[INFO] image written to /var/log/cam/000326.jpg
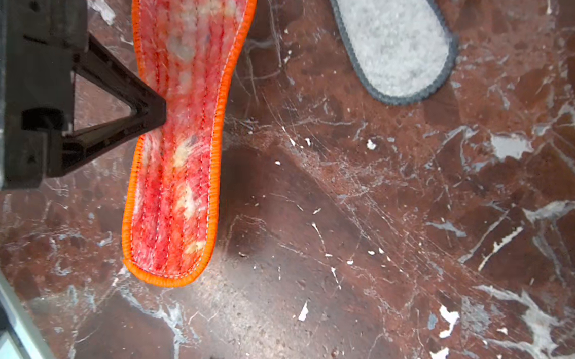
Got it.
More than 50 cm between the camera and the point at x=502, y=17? no
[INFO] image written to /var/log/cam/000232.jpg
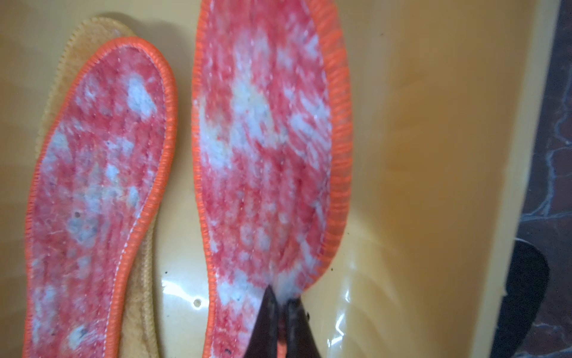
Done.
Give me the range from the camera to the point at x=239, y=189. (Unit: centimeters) 8.3
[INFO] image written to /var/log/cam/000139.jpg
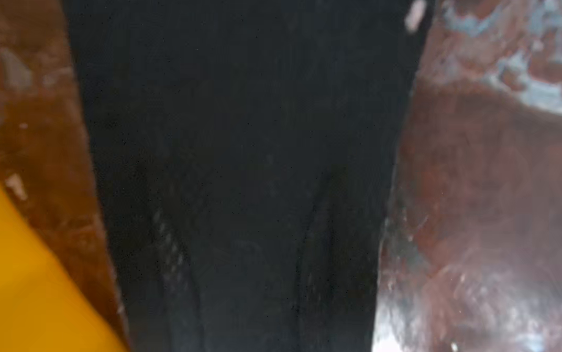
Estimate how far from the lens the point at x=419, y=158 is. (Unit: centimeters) 8.2
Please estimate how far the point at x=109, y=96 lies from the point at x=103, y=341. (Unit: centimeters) 5.9
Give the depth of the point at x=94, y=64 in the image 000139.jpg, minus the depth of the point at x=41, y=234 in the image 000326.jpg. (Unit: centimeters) -19.8
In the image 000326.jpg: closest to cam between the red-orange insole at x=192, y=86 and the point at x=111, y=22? red-orange insole at x=192, y=86
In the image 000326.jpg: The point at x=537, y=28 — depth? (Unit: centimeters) 21.1
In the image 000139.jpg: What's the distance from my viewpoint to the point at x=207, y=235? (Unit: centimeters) 9.6
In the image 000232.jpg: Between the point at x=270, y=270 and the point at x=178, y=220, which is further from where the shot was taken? point at x=178, y=220
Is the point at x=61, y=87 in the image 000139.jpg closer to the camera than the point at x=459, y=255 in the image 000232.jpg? no
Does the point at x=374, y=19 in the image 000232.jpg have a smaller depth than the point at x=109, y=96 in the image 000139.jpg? no
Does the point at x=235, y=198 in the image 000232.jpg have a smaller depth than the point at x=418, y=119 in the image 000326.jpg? yes
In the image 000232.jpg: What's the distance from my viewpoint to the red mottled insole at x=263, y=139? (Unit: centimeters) 6.8
